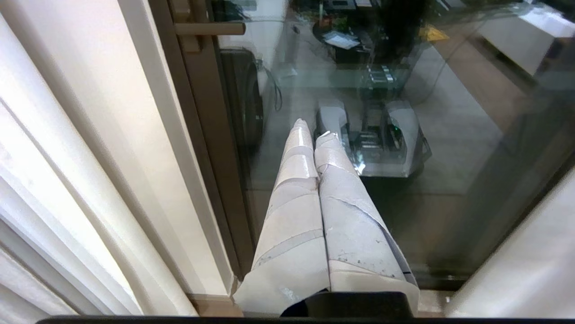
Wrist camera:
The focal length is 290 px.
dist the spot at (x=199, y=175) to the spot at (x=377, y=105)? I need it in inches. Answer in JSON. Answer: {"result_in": 18.7}
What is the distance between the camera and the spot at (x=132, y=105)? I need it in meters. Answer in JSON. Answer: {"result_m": 0.543}
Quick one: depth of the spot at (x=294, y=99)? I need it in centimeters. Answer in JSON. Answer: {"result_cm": 66.8}
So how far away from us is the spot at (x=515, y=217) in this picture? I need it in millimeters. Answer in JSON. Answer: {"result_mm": 941}
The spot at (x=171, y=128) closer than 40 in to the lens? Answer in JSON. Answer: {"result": true}
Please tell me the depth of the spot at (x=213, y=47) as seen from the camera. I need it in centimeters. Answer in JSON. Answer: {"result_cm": 55.8}
